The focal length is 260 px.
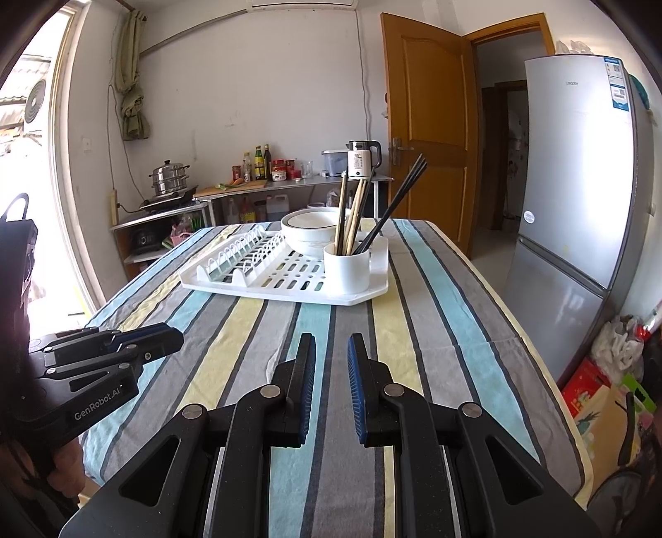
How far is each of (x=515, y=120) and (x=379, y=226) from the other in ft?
12.501

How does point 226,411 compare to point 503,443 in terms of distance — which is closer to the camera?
point 503,443

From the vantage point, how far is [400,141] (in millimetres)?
1430

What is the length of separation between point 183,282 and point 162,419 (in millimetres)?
273

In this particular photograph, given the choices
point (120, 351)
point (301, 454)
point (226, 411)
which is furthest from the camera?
point (301, 454)

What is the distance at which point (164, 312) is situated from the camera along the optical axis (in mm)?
360

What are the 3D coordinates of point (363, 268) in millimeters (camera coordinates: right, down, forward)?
(48, -14, 361)

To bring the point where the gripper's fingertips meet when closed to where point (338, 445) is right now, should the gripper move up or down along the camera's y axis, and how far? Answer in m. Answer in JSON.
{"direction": "down", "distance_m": 0.106}

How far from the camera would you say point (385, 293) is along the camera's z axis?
15.35 inches

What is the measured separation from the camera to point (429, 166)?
1.543 meters

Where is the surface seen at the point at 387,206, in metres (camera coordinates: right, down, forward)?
(0.396, -0.491, 1.668)

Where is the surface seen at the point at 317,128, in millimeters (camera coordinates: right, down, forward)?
(-87, -1089, 1623)

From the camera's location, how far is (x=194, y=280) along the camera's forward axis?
425 mm

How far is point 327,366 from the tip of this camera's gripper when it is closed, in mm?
150

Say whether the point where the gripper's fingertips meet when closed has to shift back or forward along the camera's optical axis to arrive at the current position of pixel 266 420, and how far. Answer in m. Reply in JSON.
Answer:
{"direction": "back", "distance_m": 0.061}

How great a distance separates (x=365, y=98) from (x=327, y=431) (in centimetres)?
204.3

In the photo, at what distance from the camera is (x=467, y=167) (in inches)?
62.65

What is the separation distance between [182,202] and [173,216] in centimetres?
17.1

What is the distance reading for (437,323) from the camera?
0.319m

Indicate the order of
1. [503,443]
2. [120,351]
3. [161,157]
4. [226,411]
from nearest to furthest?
[503,443] < [226,411] < [120,351] < [161,157]

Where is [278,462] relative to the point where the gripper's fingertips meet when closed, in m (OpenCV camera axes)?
(-0.043, 0.117, 0.039)

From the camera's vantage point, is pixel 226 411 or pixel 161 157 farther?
pixel 161 157

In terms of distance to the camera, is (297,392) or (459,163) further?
(459,163)

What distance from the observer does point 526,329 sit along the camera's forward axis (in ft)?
2.691

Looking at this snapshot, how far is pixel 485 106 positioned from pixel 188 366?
3558 mm

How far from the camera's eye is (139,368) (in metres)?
0.117

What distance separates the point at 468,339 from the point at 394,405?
266 millimetres
